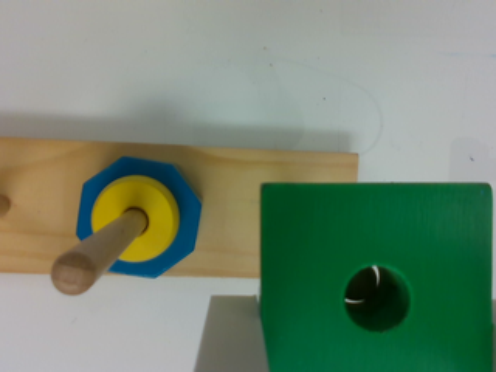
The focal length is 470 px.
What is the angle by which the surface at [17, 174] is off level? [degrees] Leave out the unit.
1
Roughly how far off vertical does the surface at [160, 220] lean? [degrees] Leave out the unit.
82
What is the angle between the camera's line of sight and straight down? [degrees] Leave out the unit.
4
